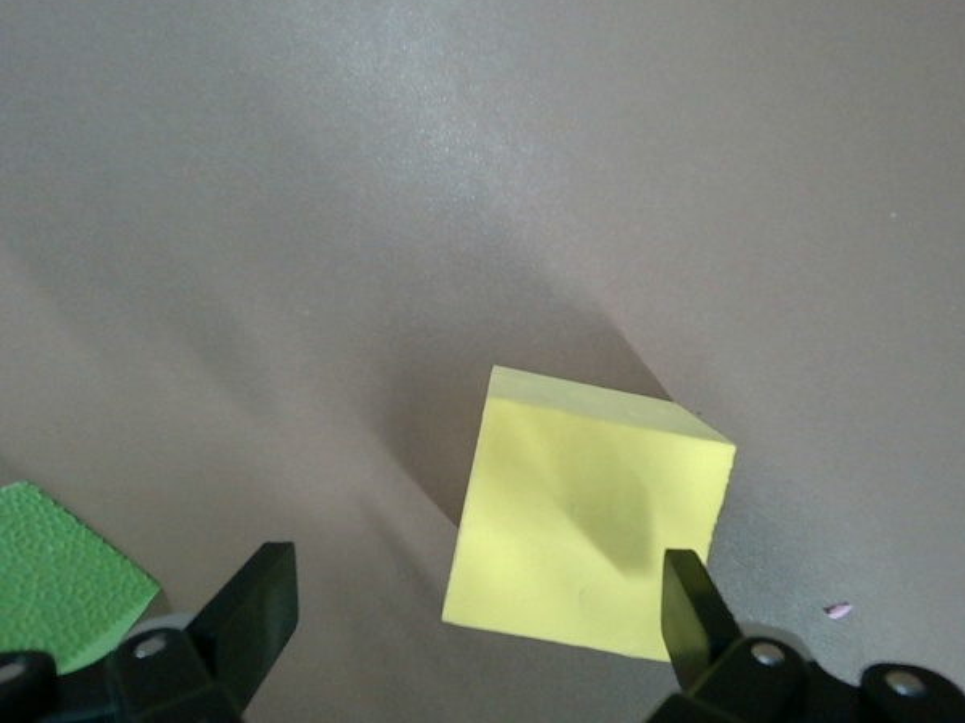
**Question:** From the jaws, how far left or right is the yellow block (centimeters)? Tell me briefly.
**Answer:** 2.9 cm right, roughly.

**Question:** vertical gripper-frame offset to the yellow block (centimeters)? Tell me briefly.
**Answer:** 2.9 cm up in the wrist view.

